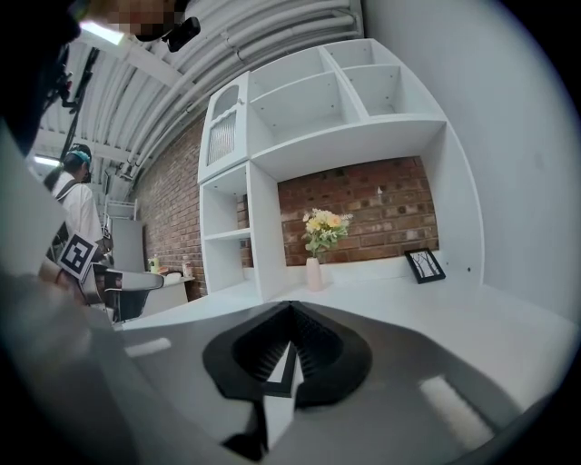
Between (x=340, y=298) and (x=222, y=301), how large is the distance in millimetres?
415

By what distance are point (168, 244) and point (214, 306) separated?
1338 millimetres

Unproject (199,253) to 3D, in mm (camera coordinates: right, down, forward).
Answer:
(-742, 172, 984)

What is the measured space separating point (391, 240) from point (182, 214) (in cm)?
158.1

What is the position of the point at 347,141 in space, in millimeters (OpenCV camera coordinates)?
(185, -301, 383)

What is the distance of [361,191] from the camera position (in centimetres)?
59.2

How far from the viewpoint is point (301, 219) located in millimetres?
691

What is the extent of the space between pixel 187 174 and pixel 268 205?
115.8 cm

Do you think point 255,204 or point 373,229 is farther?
point 373,229

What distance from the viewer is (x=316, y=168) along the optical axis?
22.07 inches

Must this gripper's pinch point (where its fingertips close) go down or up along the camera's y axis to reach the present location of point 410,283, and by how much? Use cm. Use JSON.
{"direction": "down", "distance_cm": 12.5}

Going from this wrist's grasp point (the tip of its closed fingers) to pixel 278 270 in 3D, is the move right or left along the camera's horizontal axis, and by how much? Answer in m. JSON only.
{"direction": "left", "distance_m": 0.043}

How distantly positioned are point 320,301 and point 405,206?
56.4 centimetres

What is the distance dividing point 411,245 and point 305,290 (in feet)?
1.73

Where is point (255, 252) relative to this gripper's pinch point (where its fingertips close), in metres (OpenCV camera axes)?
(-0.104, 0.011, 0.314)

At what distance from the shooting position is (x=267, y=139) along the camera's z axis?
581 mm

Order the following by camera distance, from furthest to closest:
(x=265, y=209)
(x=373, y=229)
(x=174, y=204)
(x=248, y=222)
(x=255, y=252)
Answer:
(x=174, y=204) > (x=248, y=222) > (x=373, y=229) > (x=265, y=209) > (x=255, y=252)

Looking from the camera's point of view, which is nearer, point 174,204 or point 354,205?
point 354,205

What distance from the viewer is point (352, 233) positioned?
1.990ft

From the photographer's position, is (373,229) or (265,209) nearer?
(265,209)

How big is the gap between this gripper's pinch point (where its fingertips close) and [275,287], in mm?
420

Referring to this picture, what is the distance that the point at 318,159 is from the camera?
48.9 centimetres

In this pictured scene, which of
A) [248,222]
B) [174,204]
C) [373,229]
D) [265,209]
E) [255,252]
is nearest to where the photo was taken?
[255,252]

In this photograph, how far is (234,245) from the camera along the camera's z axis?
0.69 metres

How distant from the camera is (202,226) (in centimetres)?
52.2

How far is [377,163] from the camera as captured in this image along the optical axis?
1.847 feet

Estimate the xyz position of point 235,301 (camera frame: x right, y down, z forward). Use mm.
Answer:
(-196, 246, 437)
